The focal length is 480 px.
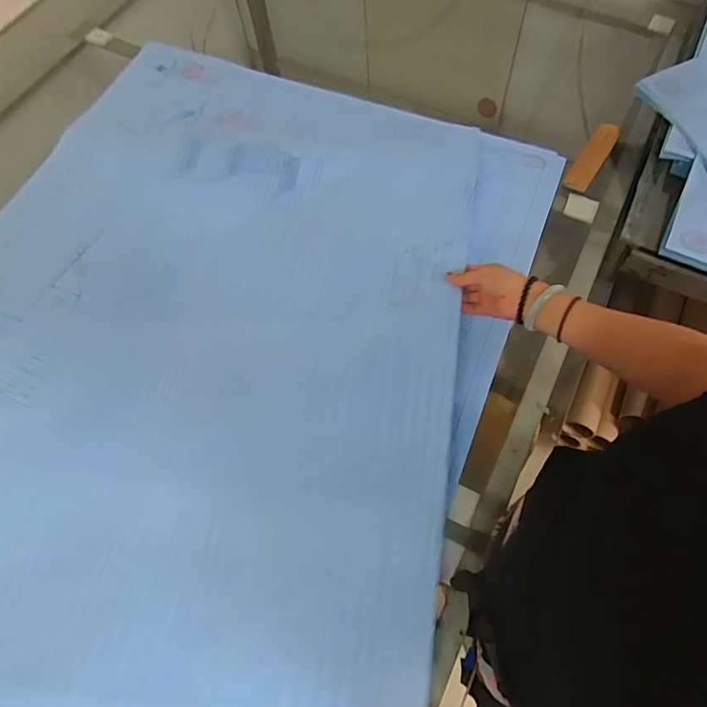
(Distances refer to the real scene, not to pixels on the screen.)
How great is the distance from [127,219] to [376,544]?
0.678 meters

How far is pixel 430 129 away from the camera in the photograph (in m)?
0.888

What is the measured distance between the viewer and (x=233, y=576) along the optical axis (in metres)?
0.570

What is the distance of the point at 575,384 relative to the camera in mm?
1091

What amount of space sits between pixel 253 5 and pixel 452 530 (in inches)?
69.40

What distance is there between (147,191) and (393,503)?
692 mm

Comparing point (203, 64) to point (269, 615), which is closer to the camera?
point (269, 615)

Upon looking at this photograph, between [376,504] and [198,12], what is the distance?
5.723ft

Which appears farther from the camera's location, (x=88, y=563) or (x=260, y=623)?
(x=88, y=563)

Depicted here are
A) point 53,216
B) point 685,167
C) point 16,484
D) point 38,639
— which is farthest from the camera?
point 53,216

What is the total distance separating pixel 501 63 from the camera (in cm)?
142.2

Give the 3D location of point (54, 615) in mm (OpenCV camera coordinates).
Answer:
(-360, 321, 597)

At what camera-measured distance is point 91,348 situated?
2.490 ft

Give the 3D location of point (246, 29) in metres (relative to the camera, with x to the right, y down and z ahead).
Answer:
(-0.346, -1.083, 1.751)

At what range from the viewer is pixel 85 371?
2.450ft

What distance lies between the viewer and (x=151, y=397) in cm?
71.0

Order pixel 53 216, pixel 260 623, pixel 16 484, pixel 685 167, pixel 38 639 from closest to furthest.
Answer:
1. pixel 260 623
2. pixel 38 639
3. pixel 16 484
4. pixel 685 167
5. pixel 53 216

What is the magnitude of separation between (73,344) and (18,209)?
323mm

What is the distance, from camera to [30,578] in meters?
0.627

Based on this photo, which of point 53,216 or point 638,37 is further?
point 638,37

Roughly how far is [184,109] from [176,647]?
0.923m

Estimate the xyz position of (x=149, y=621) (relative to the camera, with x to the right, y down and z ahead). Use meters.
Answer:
(-0.237, 0.317, 0.565)

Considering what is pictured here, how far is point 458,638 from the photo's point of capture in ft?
1.839
